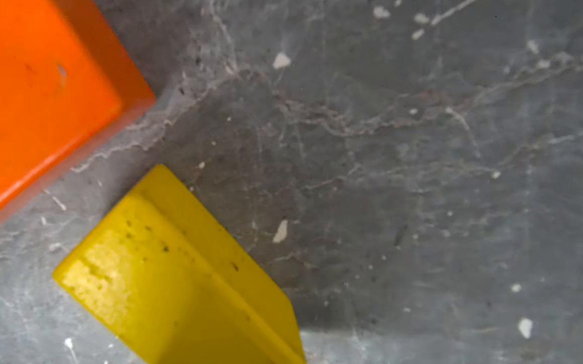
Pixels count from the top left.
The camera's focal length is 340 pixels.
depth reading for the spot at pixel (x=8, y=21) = 5 cm
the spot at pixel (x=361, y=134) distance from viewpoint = 10 cm
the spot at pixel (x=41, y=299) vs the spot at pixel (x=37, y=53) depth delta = 4 cm
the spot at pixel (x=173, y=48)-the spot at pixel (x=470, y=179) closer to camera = The spot at pixel (x=173, y=48)
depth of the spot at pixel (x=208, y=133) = 9 cm
